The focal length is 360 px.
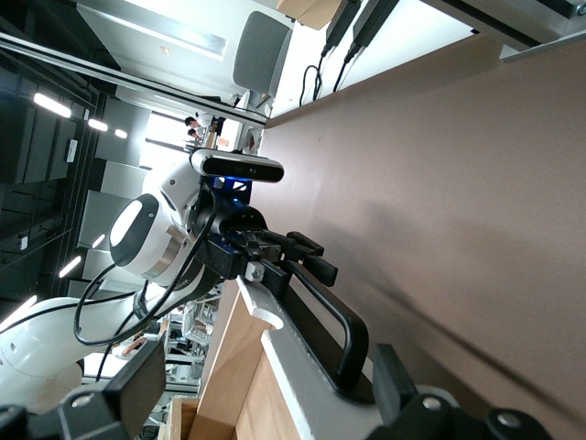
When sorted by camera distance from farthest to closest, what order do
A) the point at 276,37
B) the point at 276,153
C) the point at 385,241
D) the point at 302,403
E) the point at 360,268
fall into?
the point at 276,37 > the point at 276,153 > the point at 360,268 > the point at 385,241 > the point at 302,403

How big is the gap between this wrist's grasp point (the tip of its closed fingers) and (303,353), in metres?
0.030

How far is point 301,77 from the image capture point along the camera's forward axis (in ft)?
3.389

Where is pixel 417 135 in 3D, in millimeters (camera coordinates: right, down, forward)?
(147, -104, 425)

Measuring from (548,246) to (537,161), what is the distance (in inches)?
2.65

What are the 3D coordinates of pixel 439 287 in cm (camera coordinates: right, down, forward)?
(13.8, 6.3, 33.8)

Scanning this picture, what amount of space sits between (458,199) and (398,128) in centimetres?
16.5

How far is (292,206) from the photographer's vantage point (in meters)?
0.832

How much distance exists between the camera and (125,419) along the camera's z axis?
0.115 metres

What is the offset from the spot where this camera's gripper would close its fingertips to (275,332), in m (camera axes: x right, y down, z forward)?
(-0.001, 0.003, 0.038)

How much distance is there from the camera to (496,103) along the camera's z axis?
1.051ft

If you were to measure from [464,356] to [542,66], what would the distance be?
245 millimetres

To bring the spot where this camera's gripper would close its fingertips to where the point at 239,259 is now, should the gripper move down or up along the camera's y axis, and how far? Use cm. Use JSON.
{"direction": "up", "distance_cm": 3.1}

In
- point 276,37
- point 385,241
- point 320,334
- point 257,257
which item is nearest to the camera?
point 320,334

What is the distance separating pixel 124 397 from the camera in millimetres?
115

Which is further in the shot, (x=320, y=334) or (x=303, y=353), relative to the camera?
(x=320, y=334)

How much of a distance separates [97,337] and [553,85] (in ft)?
1.921

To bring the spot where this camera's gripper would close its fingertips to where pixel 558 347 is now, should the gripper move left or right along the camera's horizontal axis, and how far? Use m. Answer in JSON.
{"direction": "right", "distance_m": 0.181}

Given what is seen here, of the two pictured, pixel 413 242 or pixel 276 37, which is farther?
pixel 276 37

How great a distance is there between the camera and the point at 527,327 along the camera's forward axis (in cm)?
24.9

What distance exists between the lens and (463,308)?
0.306 m

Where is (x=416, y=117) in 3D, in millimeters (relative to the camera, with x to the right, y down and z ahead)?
(149, -128, 437)

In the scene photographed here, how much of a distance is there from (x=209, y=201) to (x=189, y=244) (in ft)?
0.227

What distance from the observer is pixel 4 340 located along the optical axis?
510 mm

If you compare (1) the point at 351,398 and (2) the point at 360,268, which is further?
(2) the point at 360,268

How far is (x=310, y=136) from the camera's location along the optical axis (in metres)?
0.819

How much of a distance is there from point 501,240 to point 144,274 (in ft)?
1.159
